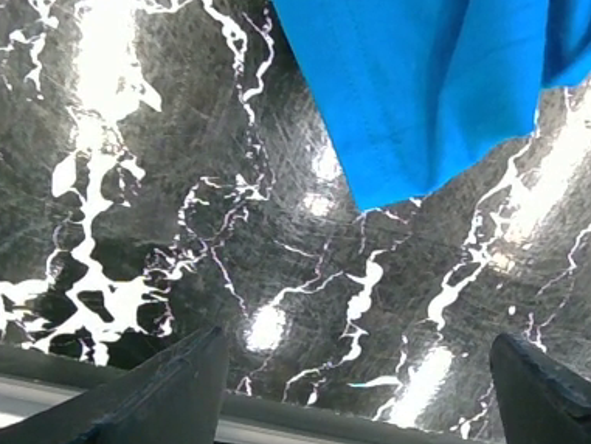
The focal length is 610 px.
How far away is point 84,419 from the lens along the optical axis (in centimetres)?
8.9

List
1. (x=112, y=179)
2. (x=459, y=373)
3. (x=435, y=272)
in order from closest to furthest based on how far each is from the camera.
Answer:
(x=112, y=179), (x=435, y=272), (x=459, y=373)

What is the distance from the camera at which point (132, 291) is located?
0.237 metres

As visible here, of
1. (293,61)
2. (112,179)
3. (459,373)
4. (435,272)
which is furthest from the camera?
(459,373)

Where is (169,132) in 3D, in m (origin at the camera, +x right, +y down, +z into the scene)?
(-0.040, -0.028, 0.203)

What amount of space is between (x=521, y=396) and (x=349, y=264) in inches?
4.56

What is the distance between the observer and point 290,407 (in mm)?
273

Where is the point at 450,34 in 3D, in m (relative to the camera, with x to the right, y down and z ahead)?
(0.047, -0.056, 0.182)

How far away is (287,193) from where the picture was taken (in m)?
0.215

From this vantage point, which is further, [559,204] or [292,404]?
[292,404]

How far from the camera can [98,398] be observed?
0.099 metres

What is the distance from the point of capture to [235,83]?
194 millimetres

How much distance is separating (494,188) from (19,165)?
0.161 meters

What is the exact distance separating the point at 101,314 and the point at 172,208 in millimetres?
57

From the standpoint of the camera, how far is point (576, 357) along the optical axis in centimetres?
25.8

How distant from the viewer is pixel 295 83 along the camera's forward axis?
0.195 m

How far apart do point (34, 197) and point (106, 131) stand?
3.7 centimetres

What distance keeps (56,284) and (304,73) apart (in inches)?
4.86

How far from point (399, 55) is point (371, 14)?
0.048 feet

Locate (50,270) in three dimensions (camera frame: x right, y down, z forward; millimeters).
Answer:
(-89, 18, 232)

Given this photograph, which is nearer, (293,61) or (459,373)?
(293,61)

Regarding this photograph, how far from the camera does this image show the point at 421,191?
8.14 inches

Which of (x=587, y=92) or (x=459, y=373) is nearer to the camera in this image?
(x=587, y=92)
